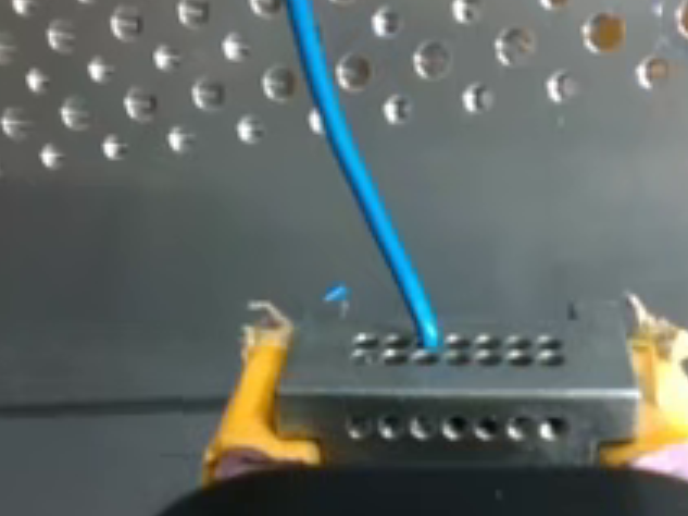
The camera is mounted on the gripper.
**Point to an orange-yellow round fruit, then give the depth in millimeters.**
No orange-yellow round fruit in view, so I can't say.

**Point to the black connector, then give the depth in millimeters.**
(451, 387), 113 mm

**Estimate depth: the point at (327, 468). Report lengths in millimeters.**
88 mm from the camera.

